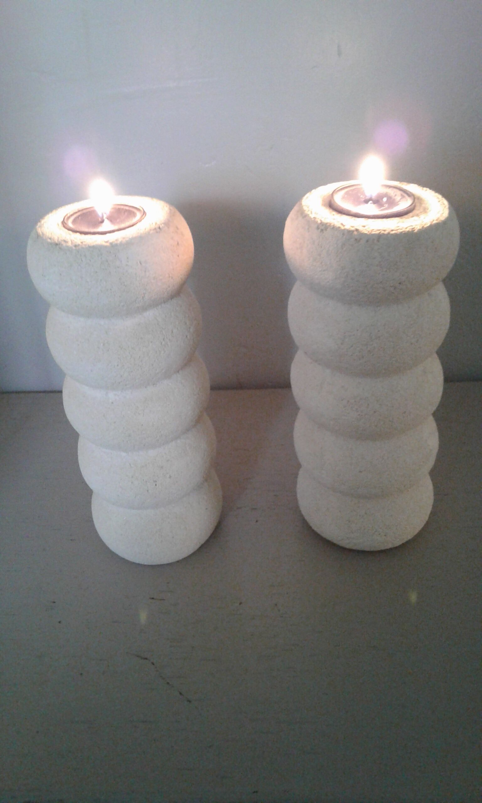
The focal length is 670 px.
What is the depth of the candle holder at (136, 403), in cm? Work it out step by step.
Edge pixels: (113, 198), (155, 565)
Actual span ≈ 20.2 cm
Apparent span = √((155 − 113)² + (565 − 198)²) = 369 px
Distance = focal length × actual span / apparent span = 670 × 20.2 / 369 = 36.7 cm
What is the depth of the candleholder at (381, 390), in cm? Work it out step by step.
Edge pixels: (361, 185), (361, 550)
Actual span ≈ 19.9 cm
Apparent span = 550 − 185 = 365 px
Distance = focal length × actual span / apparent span = 670 × 19.9 / 365 = 36.5 cm
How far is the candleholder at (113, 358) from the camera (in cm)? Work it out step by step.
Edge pixels: (113, 198), (155, 566)
Actual span ≈ 20.2 cm
Apparent span = √((155 − 113)² + (566 − 198)²) = 370 px
Distance = focal length × actual span / apparent span = 670 × 20.2 / 370 = 36.6 cm
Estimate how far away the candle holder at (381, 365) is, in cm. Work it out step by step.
Edge pixels: (360, 184), (360, 550)
Actual span ≈ 20.0 cm
Apparent span = 550 − 184 = 366 px
Distance = focal length × actual span / apparent span = 670 × 20.0 / 366 = 36.6 cm
